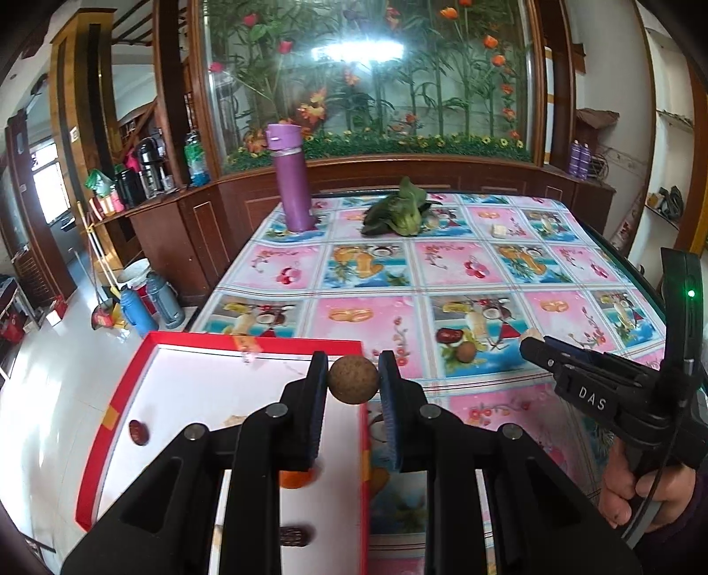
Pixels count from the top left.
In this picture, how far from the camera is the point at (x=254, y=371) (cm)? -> Estimated at 26.4 centimetres.
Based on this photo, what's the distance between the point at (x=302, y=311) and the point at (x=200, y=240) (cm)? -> Around 130.4 centimetres.
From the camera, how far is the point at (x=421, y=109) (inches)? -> It's roughly 44.0 inches from the lens.
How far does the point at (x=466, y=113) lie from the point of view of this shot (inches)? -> The camera is 43.9 inches from the point at (x=466, y=113).
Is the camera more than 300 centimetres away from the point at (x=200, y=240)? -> Nope.
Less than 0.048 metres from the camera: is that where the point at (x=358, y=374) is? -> Nope.
